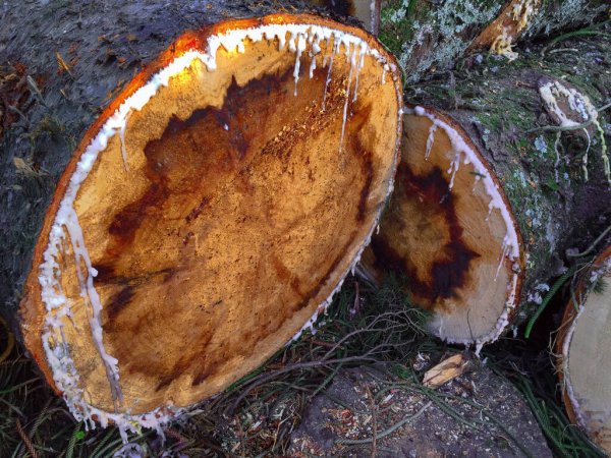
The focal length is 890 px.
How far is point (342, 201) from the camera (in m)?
1.172
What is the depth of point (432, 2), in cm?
118.3
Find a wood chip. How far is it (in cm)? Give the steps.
Location: (445, 370)
Edge pixels: (423, 384), (465, 358)
Size in pixels = sqrt((465 - 423)^2 + (384 - 358)^2) = 49 px
Physical size ≈ 7.0 cm
Distance = focal length * physical size / size in pixels = 890 * 7.0 / 49 = 127.1 cm
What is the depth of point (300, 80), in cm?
101.0
